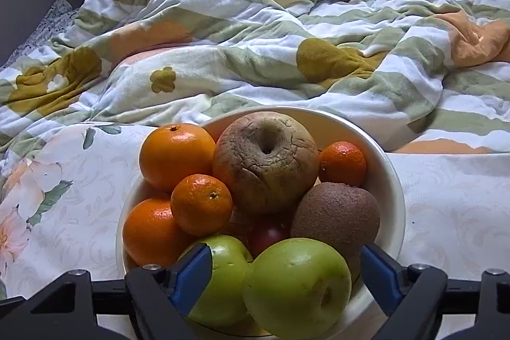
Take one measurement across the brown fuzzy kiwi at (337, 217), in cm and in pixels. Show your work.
Physical size ≈ 4.8 cm
Opposite edges: (300, 201), (376, 234)
Size in pixels = sqrt((376 - 300)^2 + (234 - 201)^2) = 83 px
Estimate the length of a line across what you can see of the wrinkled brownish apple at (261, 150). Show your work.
Physical size ≈ 6.7 cm
Opposite edges: (248, 114), (284, 212)
Size in pixels = sqrt((284 - 248)^2 + (212 - 114)^2) = 104 px
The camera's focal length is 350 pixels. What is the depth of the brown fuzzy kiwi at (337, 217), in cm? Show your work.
Distance = focal length * physical size / size in pixels = 350 * 4.8 / 83 = 20.2 cm
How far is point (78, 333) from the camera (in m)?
0.055
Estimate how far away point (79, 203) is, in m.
0.291
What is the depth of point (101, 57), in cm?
81.7
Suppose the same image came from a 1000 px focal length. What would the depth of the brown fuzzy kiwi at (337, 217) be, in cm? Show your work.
Distance = focal length * physical size / size in pixels = 1000 * 4.8 / 83 = 57.8 cm
